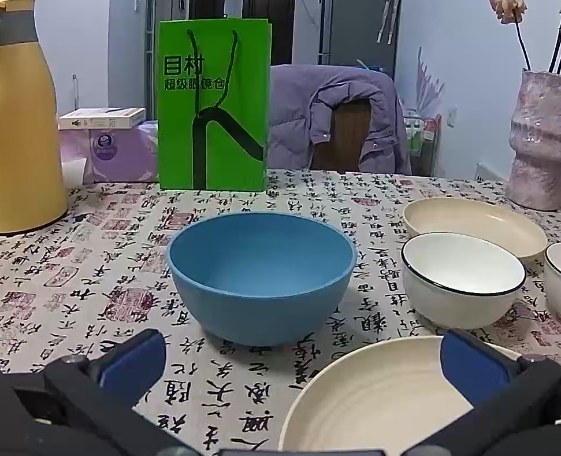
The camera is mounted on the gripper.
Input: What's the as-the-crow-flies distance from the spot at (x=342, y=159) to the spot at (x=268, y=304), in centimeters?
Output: about 113.7 centimeters
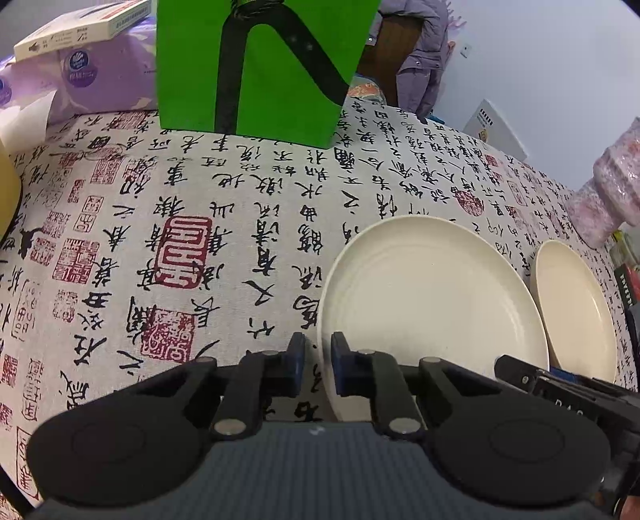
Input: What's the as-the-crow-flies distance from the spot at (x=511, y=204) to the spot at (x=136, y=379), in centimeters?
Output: about 44.2 centimeters
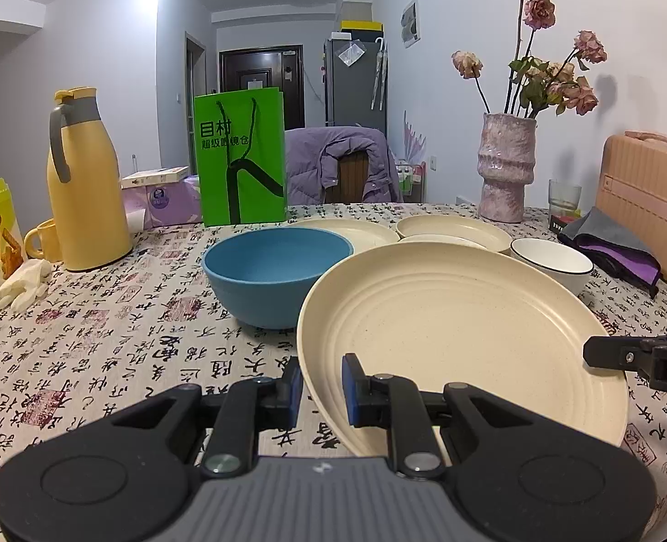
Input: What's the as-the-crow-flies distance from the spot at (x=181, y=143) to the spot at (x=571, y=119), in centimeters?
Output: about 334.6 centimeters
